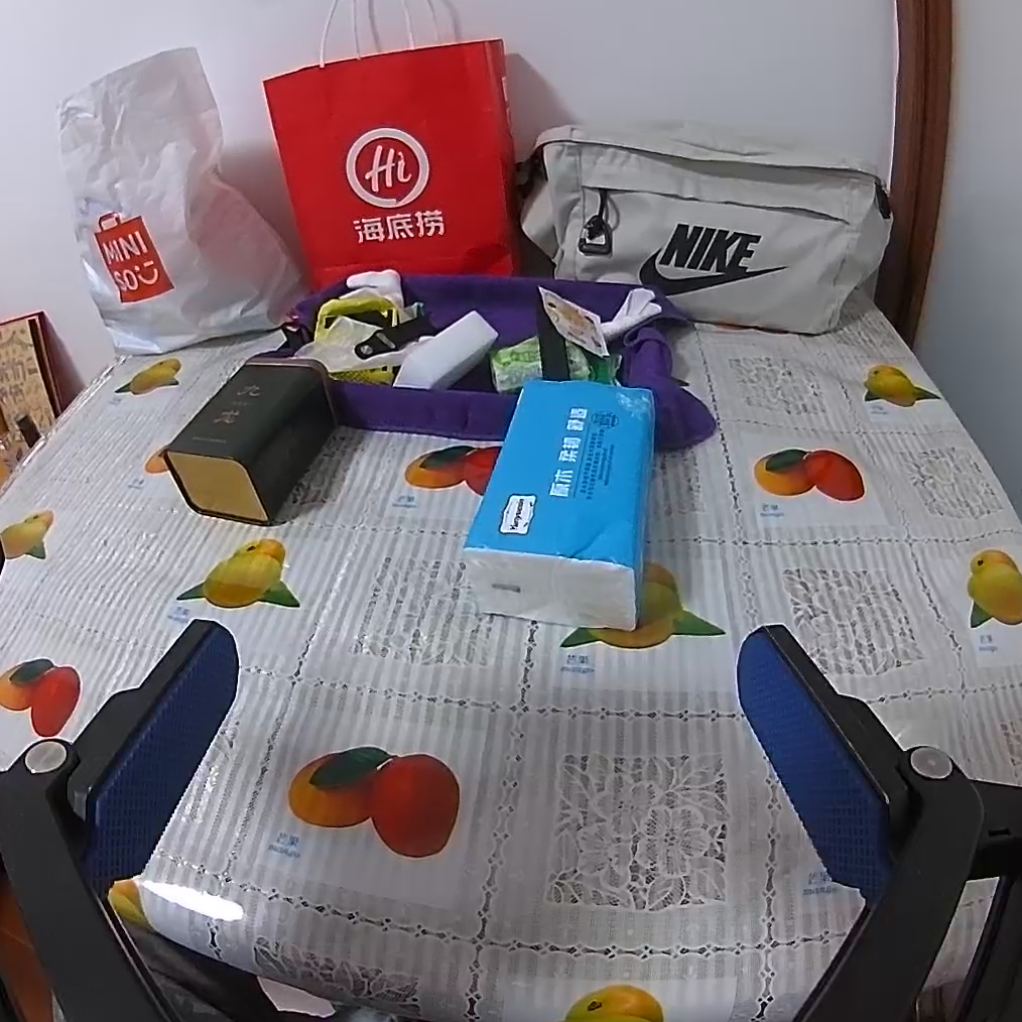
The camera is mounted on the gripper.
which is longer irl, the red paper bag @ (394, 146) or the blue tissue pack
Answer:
the red paper bag
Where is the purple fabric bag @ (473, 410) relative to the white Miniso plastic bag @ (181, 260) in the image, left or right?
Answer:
right
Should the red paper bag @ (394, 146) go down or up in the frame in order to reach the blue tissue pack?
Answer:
down
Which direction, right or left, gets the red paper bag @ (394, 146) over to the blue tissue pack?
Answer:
right
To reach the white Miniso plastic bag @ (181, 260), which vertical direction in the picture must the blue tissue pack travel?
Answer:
up
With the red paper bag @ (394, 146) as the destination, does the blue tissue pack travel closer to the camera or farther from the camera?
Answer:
farther
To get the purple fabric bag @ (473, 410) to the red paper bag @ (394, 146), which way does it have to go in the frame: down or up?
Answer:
up
